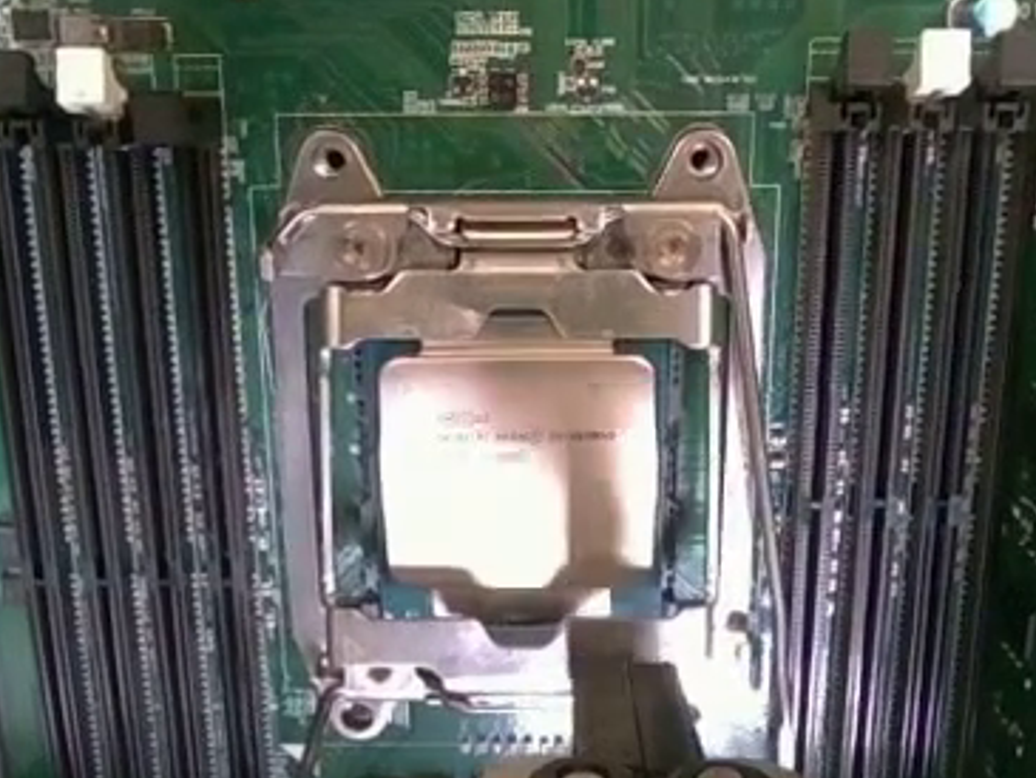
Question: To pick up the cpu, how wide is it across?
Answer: 4.3 centimetres

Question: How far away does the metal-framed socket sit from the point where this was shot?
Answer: 16.7 centimetres

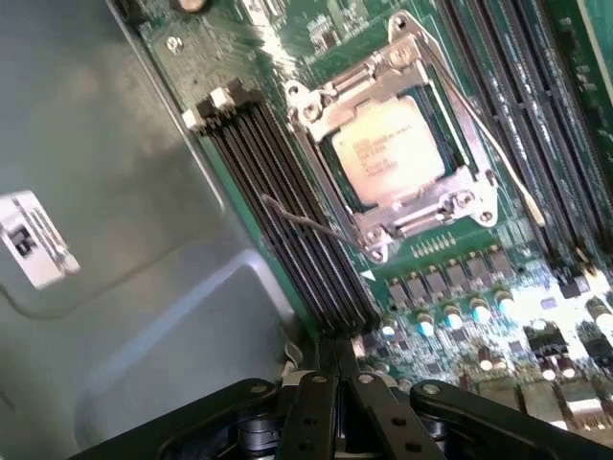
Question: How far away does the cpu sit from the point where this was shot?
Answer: 17.4 centimetres

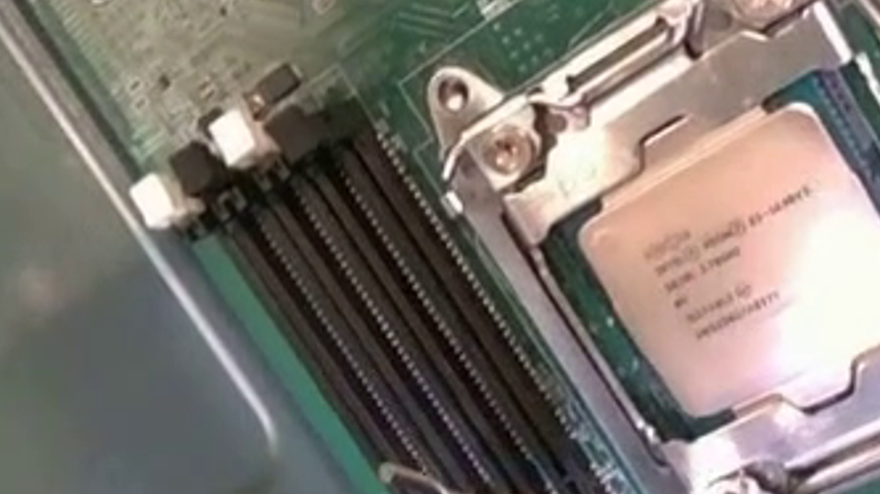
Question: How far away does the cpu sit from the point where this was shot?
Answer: 16.2 centimetres

